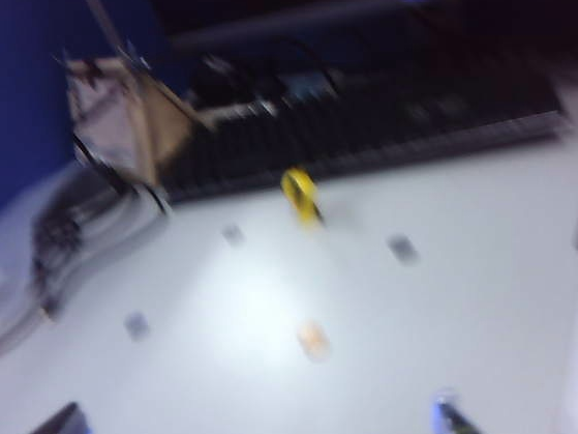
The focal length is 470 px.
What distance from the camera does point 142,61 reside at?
22.75 inches

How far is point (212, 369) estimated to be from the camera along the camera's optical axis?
1.181 ft

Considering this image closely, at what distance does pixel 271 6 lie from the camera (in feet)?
1.693

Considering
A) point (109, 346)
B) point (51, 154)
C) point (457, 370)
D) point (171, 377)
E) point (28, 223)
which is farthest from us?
point (51, 154)

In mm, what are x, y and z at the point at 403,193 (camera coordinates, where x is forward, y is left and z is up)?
(445, -109, 23)

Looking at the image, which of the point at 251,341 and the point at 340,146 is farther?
the point at 340,146

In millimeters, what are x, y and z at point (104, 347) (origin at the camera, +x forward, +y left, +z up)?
(418, 161, -114)

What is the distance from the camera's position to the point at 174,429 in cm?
33.1

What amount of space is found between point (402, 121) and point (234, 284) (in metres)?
0.233

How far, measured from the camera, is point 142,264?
1.628ft

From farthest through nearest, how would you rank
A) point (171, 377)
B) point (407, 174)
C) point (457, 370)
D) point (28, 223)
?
point (28, 223)
point (407, 174)
point (171, 377)
point (457, 370)

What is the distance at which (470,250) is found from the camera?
0.365 meters

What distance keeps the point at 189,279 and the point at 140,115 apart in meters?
0.245

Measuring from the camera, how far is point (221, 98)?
67.7 cm

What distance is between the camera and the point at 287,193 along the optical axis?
17.98 inches

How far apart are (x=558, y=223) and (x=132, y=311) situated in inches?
14.65

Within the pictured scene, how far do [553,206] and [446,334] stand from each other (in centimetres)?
14.7

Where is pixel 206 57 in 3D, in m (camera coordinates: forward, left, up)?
(0.647, 0.112, 0.216)

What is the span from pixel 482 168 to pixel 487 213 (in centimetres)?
6.5

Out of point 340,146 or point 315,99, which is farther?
point 315,99

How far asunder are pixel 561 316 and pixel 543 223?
3.50 inches

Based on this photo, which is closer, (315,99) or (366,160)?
(366,160)

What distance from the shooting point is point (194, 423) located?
329 mm
